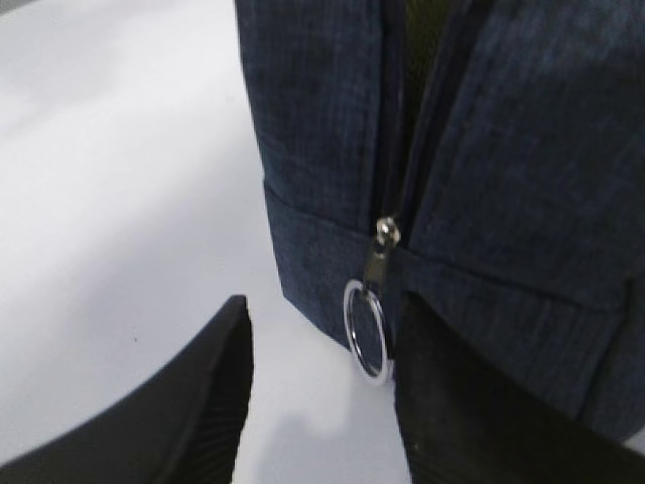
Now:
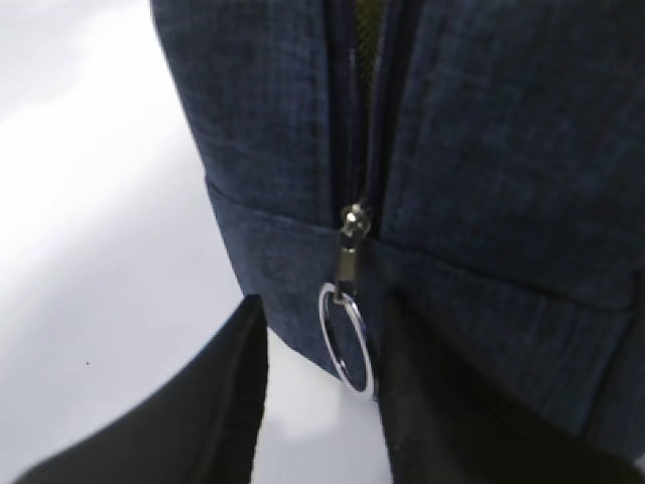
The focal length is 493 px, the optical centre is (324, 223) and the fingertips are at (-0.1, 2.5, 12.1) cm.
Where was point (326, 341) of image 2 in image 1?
[347, 332]
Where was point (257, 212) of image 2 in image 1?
[305, 214]
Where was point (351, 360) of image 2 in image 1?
[368, 350]
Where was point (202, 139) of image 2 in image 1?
[266, 151]
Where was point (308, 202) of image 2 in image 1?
[350, 210]
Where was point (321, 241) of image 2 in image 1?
[357, 245]
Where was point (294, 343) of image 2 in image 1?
[325, 327]
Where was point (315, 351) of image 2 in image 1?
[341, 336]
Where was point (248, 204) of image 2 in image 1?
[298, 207]
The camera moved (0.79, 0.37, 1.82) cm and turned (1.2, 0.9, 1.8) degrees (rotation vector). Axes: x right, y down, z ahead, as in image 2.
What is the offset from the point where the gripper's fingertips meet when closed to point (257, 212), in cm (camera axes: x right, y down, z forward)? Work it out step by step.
Match in image 1: (305, 214)
Lens distortion: small
Corrected for the turn = (305, 214) rotated by (-1.2, -0.9, -1.8) degrees = (297, 225)
Parallax in x = 297 - 257 = 40 px
Pixels from centre = 297 - 324 = -27 px
Depth = (focal length * move right - pixels from centre * move ahead) / parallax = (493 * 0.79 - (-27) * 1.82) / 40 = (389.47 - (-49.14)) / 40 = 438.61 / 40 = 11.0 cm
Right of the camera = (x - centre x) * depth / focal length = (257 - 324) * 11.0 / 493 = -1.5 cm
Down from the camera = (y - centre y) * depth / focal length = (212 - 223) * 11.0 / 493 = -0.2 cm
From the fingertips = (right, down, depth) - fingertips = (-1.5, -0.2, 11.0) - (-0.1, 2.5, 12.1) = (-1.4, -2.7, -1.1) cm
Would the fingertips close on that exact spot? no
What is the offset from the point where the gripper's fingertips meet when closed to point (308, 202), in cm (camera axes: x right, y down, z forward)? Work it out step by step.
Match in image 1: (350, 210)
Lens distortion: small
Corrected for the turn = (350, 210) rotated by (-1.2, -0.9, -1.8) degrees = (342, 220)
Parallax in x = 342 - 308 = 34 px
Pixels from centre = 342 - 324 = 18 px
Depth = (focal length * move right - pixels from centre * move ahead) / parallax = (493 * 0.79 - 18 * 1.82) / 34 = (389.47 - 32.76) / 34 = 356.71 / 34 = 10.5 cm
Right of the camera = (x - centre x) * depth / focal length = (308 - 324) * 10.5 / 493 = -0.3 cm
Down from the camera = (y - centre y) * depth / focal length = (202 - 223) * 10.5 / 493 = -0.4 cm
From the fingertips = (right, down, depth) - fingertips = (-0.3, -0.4, 10.5) - (-0.1, 2.5, 12.1) = (-0.2, -2.9, -1.6) cm
Would the fingertips close on that exact spot? no
